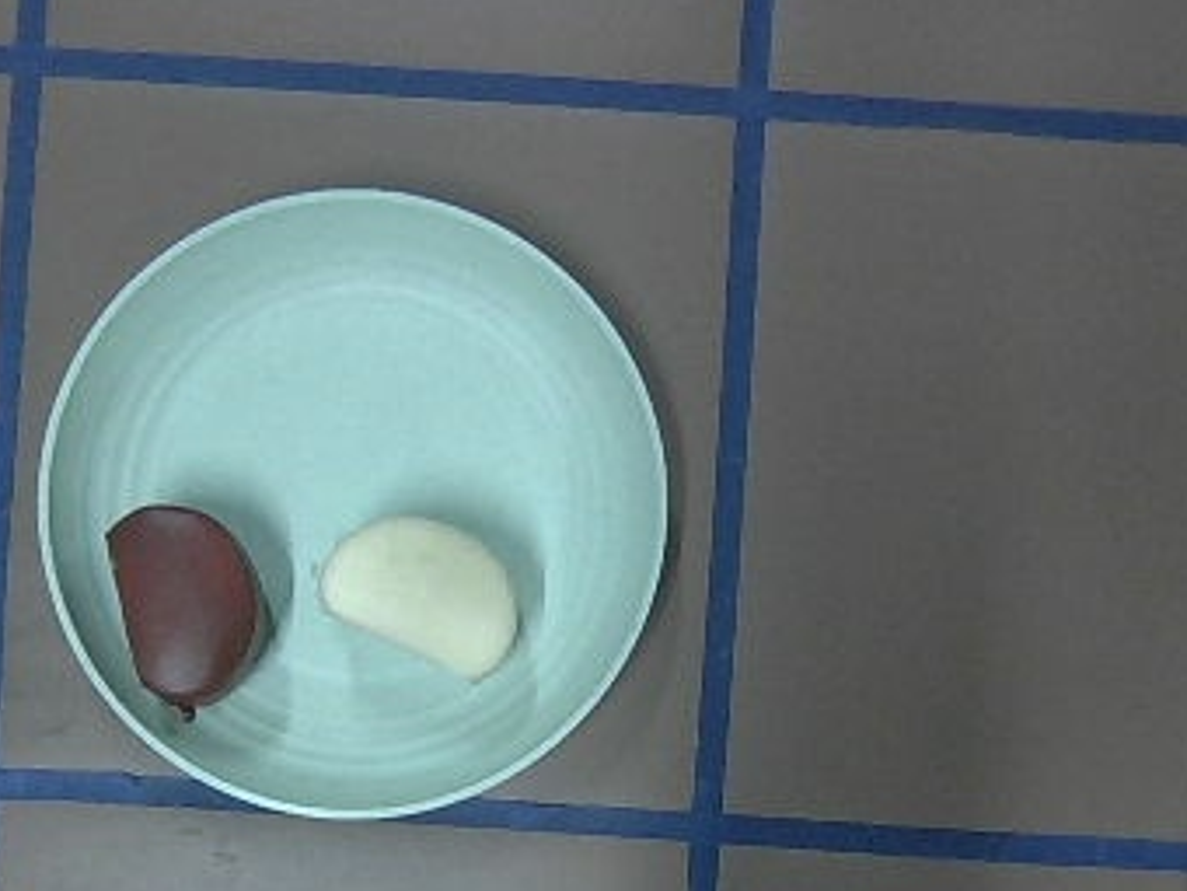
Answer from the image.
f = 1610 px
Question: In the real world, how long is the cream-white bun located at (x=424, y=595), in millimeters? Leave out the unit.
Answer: 62

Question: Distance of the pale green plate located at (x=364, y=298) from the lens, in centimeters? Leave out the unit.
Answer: 53.8

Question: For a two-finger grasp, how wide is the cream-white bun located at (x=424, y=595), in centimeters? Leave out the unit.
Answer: 4.1

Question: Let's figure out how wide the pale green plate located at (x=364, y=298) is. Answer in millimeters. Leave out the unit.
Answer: 202

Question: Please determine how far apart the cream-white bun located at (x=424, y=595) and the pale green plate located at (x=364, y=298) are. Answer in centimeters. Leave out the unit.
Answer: 11.0

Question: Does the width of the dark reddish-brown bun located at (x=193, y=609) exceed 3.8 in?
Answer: no

